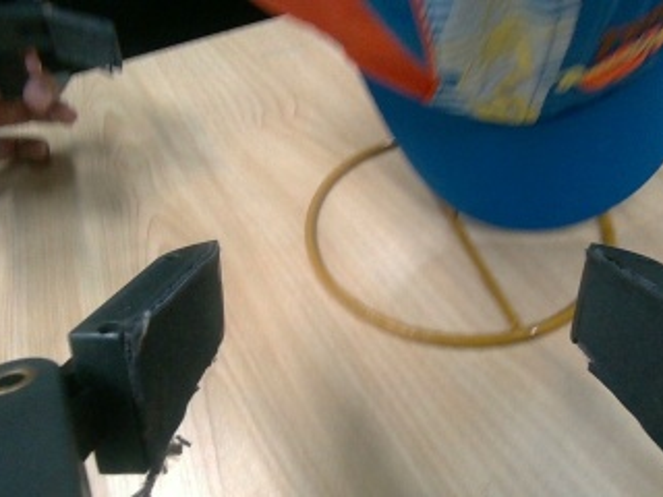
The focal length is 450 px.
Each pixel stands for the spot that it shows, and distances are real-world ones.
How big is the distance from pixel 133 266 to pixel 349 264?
116 mm

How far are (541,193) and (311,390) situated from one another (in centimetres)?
14.0

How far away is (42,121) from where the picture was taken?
29.8cm

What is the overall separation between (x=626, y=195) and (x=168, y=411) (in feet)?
0.718

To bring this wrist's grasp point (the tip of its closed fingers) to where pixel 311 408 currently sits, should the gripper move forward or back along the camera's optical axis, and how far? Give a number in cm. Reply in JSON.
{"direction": "forward", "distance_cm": 6.8}

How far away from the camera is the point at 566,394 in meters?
0.171

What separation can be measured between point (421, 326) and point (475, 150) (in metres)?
0.085

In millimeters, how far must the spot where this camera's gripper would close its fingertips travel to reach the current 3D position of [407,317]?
97

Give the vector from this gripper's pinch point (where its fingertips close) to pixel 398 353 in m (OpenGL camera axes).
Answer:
(0.015, -0.038, -0.080)

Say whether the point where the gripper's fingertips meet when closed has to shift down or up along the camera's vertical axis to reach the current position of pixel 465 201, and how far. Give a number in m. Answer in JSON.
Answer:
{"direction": "up", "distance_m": 0.030}

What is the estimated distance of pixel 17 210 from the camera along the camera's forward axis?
0.965 ft

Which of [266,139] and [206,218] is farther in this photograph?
[266,139]

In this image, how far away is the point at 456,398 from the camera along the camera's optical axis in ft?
0.575

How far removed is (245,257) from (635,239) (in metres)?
0.201

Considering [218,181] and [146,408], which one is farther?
[218,181]

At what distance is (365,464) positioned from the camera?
0.162 metres

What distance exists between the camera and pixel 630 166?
199mm

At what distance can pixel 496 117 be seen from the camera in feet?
0.610

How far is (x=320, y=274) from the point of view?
225 millimetres

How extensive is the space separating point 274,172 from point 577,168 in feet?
0.573

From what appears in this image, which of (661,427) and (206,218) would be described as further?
(206,218)

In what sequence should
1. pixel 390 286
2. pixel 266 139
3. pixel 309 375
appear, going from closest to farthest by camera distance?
1. pixel 309 375
2. pixel 390 286
3. pixel 266 139

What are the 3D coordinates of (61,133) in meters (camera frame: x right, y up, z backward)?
(-0.209, 0.089, -0.358)

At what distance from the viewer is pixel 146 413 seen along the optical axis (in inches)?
2.55

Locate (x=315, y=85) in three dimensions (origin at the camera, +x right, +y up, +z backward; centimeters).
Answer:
(-1.2, 13.3, -36.8)

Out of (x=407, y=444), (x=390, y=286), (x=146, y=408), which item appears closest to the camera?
(x=146, y=408)

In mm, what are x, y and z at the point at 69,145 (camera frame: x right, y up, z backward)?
(-195, 76, -343)
